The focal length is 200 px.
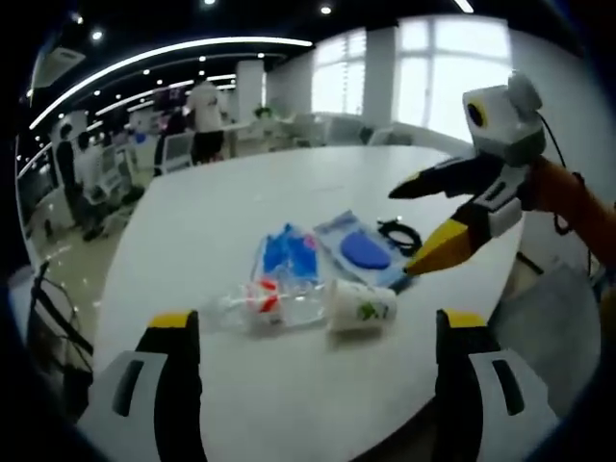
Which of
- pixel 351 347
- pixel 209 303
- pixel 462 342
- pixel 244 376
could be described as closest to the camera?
pixel 462 342

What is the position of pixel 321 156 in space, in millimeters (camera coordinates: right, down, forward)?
(30, -367, 1031)

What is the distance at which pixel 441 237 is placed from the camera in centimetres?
11.2

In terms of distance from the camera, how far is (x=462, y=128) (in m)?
1.686

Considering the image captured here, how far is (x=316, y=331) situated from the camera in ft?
0.808

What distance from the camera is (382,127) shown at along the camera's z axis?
2725 millimetres

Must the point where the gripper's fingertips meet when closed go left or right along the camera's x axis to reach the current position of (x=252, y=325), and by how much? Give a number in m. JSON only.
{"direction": "left", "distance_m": 0.085}

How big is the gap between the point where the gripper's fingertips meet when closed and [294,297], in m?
0.178

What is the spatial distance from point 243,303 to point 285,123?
3.251 metres

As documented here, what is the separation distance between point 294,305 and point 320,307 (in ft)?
0.124

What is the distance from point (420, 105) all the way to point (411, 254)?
102.11 inches

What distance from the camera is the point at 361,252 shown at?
0.368 metres

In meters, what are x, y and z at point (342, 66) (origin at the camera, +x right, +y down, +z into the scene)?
(0.481, -2.963, 2.934)

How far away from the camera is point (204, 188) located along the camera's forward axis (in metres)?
0.651

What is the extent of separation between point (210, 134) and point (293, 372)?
2.727 metres

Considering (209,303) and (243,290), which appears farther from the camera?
(209,303)

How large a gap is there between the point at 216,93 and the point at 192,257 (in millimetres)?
2558

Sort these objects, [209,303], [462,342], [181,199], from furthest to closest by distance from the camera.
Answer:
1. [181,199]
2. [209,303]
3. [462,342]

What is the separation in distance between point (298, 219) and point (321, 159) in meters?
0.587

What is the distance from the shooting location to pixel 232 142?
2.597m

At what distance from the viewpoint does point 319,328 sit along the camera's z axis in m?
0.251

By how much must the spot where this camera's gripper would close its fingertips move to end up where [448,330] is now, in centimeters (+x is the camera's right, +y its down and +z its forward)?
(6.5, -0.1, -5.1)

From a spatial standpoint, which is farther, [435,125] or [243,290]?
[435,125]

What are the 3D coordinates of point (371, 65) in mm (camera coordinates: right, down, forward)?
(862, -2525, 2403)

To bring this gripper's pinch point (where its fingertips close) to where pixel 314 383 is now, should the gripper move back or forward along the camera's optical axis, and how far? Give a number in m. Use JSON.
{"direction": "forward", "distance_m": 0.060}

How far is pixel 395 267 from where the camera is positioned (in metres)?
0.342

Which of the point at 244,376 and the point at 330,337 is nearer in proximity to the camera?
the point at 244,376
